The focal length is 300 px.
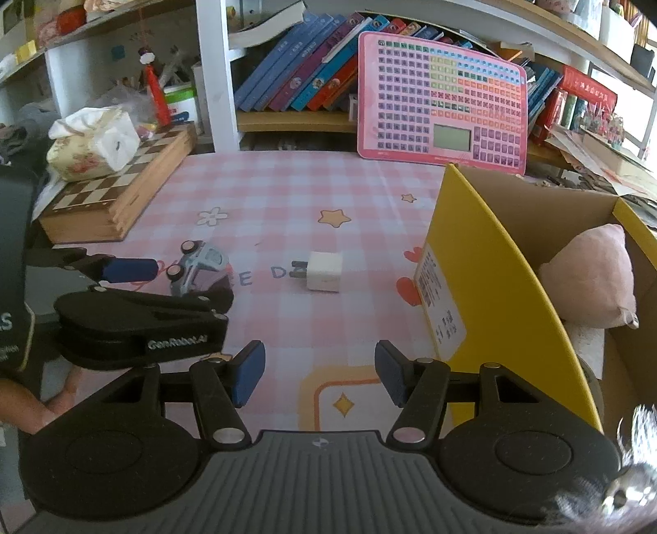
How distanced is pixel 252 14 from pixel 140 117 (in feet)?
1.184

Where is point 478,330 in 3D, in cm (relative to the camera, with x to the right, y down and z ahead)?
(9.6, 3.4, 16.4)

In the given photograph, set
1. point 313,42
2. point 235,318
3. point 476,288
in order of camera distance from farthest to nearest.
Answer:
point 313,42 > point 235,318 > point 476,288

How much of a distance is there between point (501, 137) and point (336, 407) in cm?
50.5

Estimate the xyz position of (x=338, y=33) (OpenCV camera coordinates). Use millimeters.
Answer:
(36, -405, 400)

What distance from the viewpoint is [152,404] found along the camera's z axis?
0.202ft

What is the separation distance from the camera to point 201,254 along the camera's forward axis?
239mm

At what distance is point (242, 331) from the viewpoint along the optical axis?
236 millimetres

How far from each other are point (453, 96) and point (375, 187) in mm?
227

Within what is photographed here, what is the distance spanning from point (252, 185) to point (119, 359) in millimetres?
322

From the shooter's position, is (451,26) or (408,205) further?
(451,26)

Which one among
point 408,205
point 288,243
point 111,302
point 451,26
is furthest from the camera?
point 451,26

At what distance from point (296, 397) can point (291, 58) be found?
51.5 centimetres

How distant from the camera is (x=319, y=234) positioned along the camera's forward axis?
32.0 centimetres

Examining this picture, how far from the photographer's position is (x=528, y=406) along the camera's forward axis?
0.058m

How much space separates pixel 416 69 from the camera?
391 mm

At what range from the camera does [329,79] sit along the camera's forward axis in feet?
1.510

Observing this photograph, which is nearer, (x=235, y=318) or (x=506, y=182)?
(x=506, y=182)

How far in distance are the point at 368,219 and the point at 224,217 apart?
0.166 meters

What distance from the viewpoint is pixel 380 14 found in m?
0.372

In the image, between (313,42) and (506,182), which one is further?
(313,42)

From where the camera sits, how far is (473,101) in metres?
0.406

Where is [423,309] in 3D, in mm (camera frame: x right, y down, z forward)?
(91, 30, 254)
